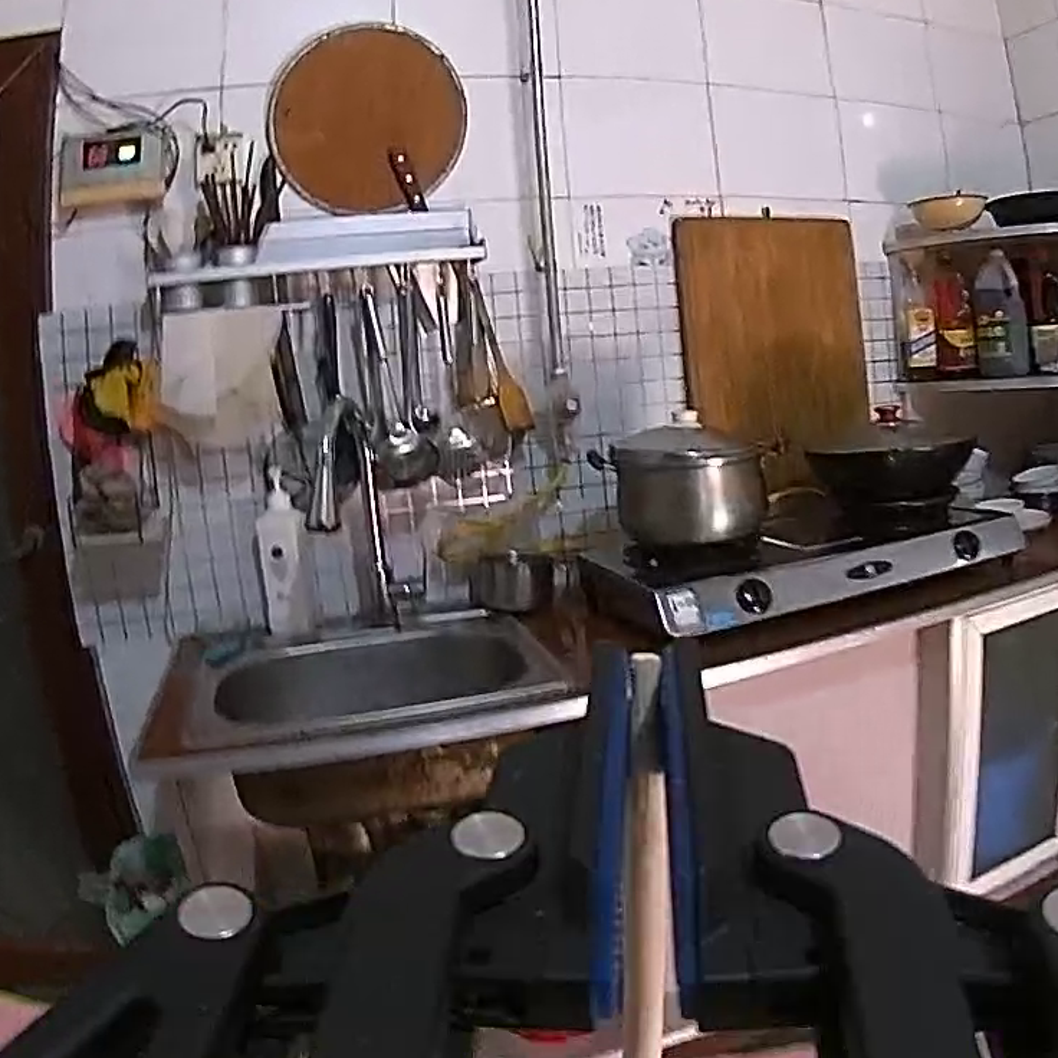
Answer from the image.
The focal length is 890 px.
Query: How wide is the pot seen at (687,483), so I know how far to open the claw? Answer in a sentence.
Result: The pot seen at (687,483) is roughly 0.24 meters across.
